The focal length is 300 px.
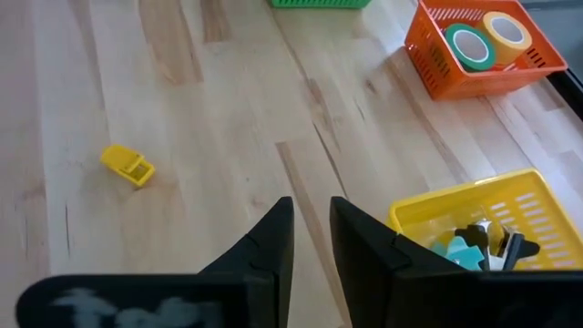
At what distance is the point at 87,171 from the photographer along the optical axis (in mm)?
224

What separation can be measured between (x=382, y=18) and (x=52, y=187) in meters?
0.394

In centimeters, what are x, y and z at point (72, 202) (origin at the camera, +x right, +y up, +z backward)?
(-15.7, -2.8, -21.3)

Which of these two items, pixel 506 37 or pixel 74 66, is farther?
pixel 506 37

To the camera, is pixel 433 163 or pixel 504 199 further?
pixel 433 163

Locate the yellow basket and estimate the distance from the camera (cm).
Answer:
(428,214), 24.9 cm

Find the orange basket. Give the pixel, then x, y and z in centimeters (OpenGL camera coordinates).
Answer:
[445, 81], at (16.3, 8.6, -30.7)

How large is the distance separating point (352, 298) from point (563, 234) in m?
0.247

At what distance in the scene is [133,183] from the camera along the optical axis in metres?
0.226

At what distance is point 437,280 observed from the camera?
0.046 m

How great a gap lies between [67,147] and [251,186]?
0.146 m

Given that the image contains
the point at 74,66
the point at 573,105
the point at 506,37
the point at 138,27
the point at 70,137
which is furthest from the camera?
the point at 573,105

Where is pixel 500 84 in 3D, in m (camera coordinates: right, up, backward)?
(0.229, 0.086, -0.319)

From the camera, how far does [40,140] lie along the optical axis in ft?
0.743

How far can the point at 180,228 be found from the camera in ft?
0.725

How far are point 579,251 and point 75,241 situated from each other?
1.214ft

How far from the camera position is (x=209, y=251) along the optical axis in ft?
0.717

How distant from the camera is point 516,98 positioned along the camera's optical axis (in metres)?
0.370

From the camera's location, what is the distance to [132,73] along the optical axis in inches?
10.59
